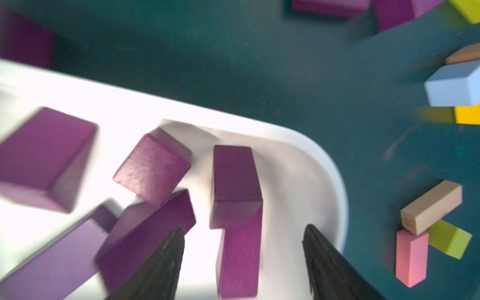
Q: A robot must accept the correct claim about distance to the camera. Which does it accept: the oblong purple brick near (145,224) is nearer or the pink block near (412,245) is nearer?
A: The oblong purple brick is nearer
Q: If a bug swapped left and right in a detector, which object would it wrongly call the right one, the pink block near (412,245) or the oblong purple brick near (145,224)?
A: The oblong purple brick
Q: If this photo were flipped vertically, top to bottom, would the pink block near (412,245) be on the right or left side of the oblong purple brick near (145,224)?
A: Right
